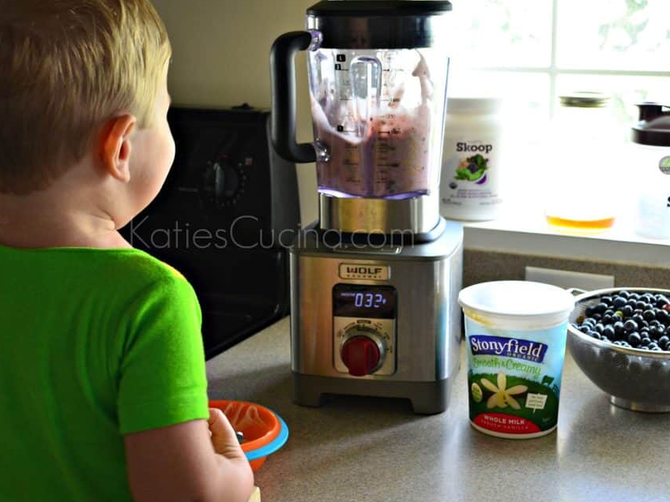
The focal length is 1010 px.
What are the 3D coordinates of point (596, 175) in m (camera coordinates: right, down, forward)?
(0.38, -0.11, 1.47)

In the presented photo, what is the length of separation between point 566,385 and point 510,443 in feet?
0.63

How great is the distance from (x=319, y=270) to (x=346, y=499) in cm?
28

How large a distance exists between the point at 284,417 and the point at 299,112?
57cm

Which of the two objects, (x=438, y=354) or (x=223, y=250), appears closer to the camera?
(x=438, y=354)

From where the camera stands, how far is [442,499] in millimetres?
986

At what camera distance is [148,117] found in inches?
30.6

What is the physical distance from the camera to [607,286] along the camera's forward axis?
142 cm

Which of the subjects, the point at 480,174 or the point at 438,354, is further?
the point at 480,174

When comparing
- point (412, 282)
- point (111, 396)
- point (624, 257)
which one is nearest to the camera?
point (111, 396)

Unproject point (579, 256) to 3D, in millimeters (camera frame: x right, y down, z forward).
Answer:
(347, 8, 1439)

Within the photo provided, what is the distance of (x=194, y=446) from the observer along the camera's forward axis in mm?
750

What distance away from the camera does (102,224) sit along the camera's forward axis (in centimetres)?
79

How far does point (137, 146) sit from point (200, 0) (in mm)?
874

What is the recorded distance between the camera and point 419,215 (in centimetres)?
120

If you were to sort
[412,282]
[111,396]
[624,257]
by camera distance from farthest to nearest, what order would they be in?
[624,257]
[412,282]
[111,396]

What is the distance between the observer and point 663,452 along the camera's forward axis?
1.08 metres

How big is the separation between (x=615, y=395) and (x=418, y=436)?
0.76 feet

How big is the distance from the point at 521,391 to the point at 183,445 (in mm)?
486

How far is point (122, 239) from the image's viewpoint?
816 mm

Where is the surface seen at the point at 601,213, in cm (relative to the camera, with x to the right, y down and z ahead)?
(39, -5, 147)

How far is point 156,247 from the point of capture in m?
1.67

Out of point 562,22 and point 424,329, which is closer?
point 424,329
